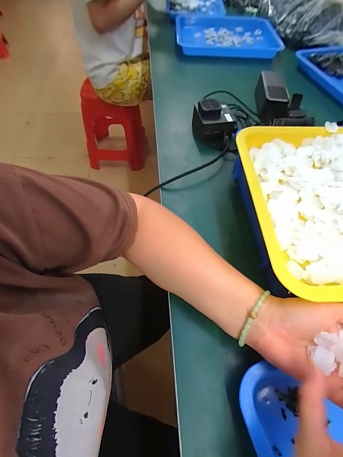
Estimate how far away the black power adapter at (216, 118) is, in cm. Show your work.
Endpoints: (214, 98), (214, 144)
Actual span ≈ 9.8 cm
Apparent span = 144 − 98 = 46 px
Focal length ≈ 220 px
Distance from the camera = focal length × actual span / apparent span = 220 × 9.8 / 46 = 46.9 cm
